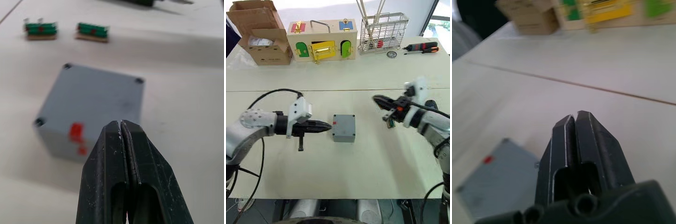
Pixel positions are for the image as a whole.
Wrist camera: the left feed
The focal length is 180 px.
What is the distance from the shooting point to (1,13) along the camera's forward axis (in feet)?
0.970

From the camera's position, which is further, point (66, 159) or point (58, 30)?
point (58, 30)

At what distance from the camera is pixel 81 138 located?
0.415 ft

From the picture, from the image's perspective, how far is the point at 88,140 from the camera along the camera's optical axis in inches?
4.98

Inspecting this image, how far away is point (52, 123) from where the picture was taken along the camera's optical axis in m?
0.130

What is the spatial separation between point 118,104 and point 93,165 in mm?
83

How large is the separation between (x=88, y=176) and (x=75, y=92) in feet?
0.314

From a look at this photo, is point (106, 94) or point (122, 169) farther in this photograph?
point (106, 94)

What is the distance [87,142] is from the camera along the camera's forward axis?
0.427 feet

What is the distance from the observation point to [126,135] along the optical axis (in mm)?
78

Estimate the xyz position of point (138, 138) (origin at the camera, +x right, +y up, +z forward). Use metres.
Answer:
(0.011, -0.010, 0.074)

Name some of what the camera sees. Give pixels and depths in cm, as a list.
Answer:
- lid (94, 100): 14.5 cm

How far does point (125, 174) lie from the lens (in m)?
0.062

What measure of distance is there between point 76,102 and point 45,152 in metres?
0.063

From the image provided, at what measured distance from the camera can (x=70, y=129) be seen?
0.420ft

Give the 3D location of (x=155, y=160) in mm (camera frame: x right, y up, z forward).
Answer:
(15, -17, 66)

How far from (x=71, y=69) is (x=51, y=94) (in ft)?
0.105
